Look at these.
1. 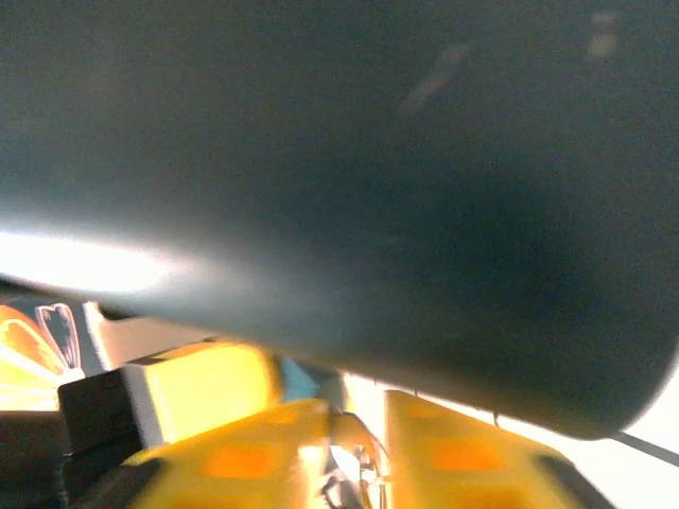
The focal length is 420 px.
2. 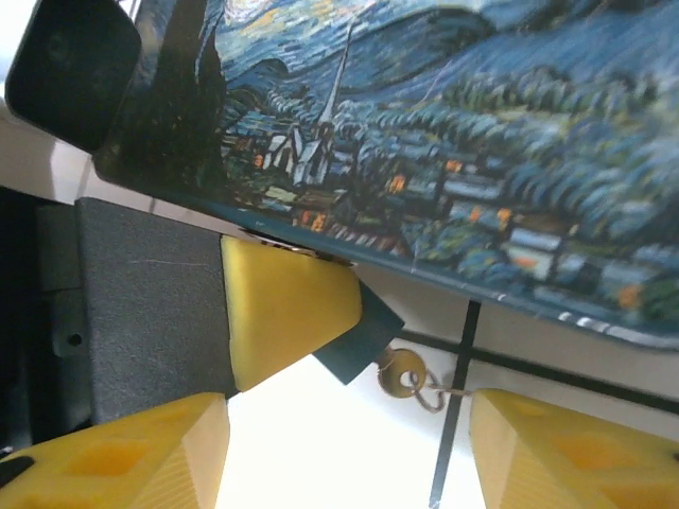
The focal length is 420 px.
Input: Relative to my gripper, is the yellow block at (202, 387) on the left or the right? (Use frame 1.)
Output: left
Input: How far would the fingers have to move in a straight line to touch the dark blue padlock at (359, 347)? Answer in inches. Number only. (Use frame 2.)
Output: 0.9
